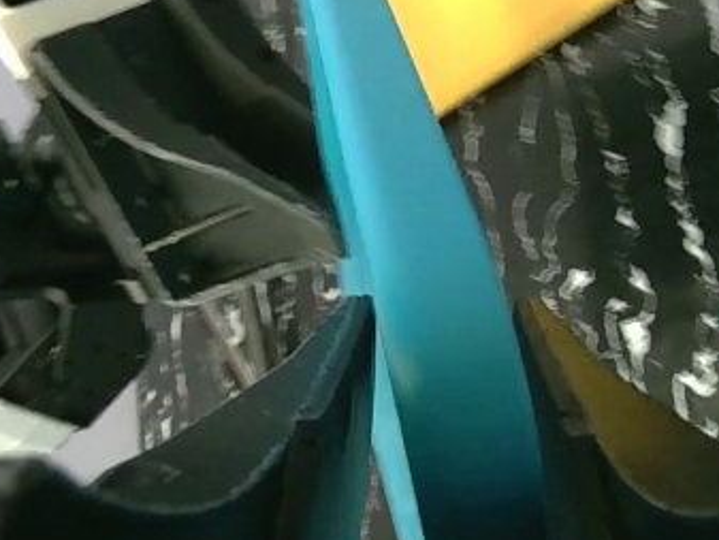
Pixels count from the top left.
- Range to point (685, 438)?
- Estimated at 8.0 centimeters.
- Range to point (374, 538)?
- Estimated at 62.7 centimeters.
- Range to point (30, 434)?
- Estimated at 40.9 centimeters.
- Range to point (107, 199)?
- Estimated at 28.9 centimeters.
- Range to point (250, 77)?
- Estimated at 29.3 centimeters.
- Range to point (50, 103)?
- Estimated at 28.7 centimeters.
